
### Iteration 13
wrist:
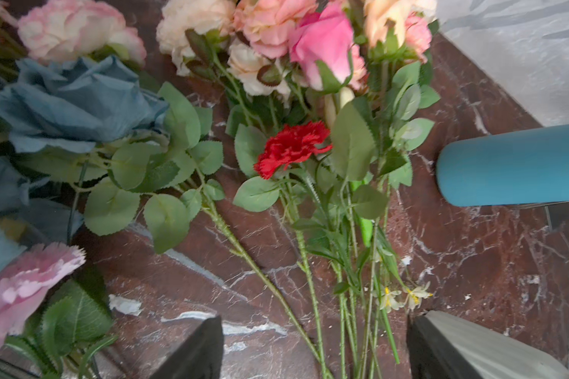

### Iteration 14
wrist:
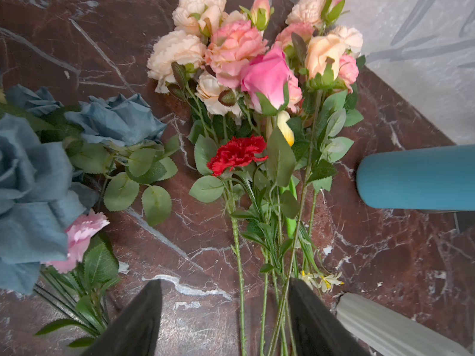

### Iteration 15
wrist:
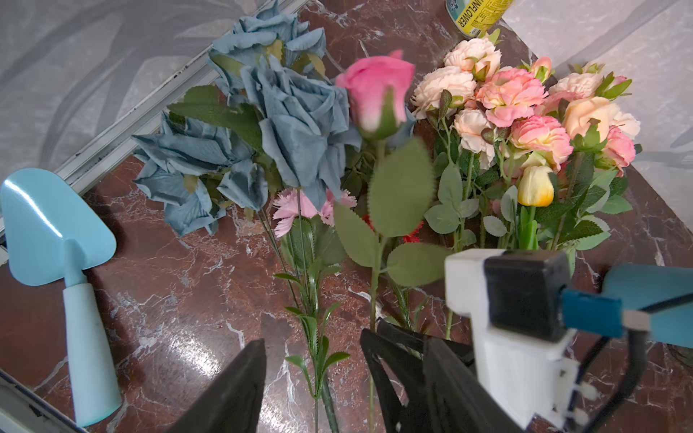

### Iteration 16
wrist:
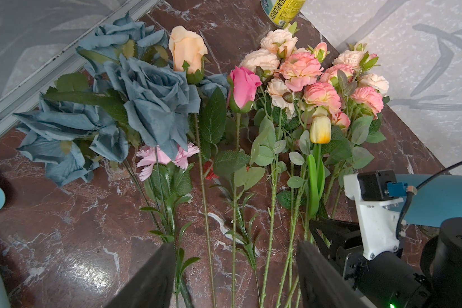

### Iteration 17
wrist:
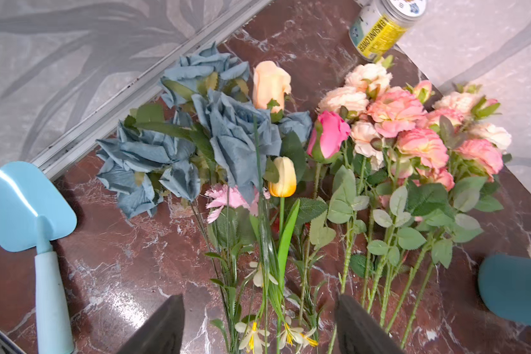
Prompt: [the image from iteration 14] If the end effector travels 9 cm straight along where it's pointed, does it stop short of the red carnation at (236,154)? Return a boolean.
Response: True

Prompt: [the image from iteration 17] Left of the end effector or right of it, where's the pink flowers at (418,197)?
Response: Right, judging by the image.

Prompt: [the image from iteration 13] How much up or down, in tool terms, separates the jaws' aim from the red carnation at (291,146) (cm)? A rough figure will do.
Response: Jog 2 cm up.

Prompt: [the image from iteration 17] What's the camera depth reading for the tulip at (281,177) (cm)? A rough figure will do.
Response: I'd estimate 24 cm.

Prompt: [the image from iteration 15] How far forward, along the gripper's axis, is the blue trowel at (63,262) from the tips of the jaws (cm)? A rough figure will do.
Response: About 11 cm, forward only.

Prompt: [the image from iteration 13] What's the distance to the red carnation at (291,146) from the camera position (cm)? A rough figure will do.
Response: Close to 21 cm.

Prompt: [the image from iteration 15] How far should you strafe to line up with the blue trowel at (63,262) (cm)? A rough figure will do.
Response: That's 24 cm to the left.

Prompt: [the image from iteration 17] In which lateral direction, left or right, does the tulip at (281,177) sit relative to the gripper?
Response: Right, no doubt.

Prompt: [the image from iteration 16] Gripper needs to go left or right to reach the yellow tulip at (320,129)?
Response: Should be right.

